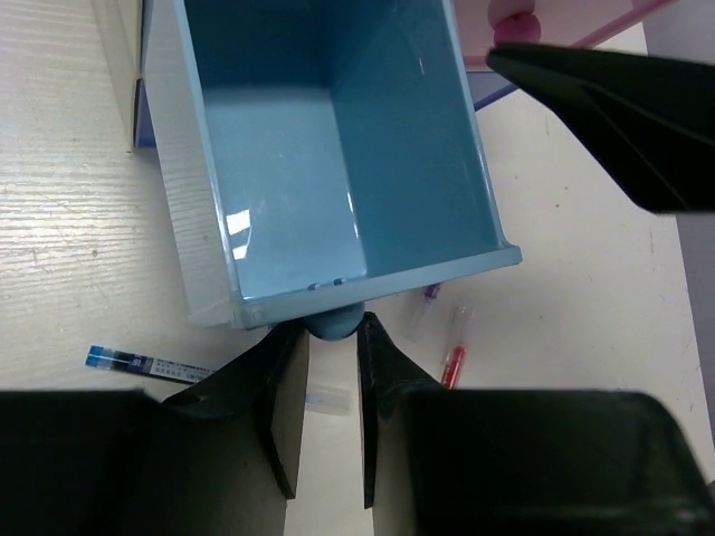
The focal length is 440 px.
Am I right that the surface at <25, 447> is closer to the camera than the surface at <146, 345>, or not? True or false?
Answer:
true
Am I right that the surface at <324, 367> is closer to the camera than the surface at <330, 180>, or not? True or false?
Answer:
false
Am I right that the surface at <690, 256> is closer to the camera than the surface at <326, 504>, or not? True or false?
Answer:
false
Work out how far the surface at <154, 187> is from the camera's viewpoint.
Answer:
The surface at <154, 187> is at a depth of 22.6 centimeters.
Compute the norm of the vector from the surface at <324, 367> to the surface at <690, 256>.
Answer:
The surface at <324, 367> and the surface at <690, 256> sit about 45.8 centimeters from each other.
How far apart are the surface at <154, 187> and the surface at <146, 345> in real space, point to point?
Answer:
The surface at <146, 345> lies at a distance from the surface at <154, 187> of about 8.1 centimeters.
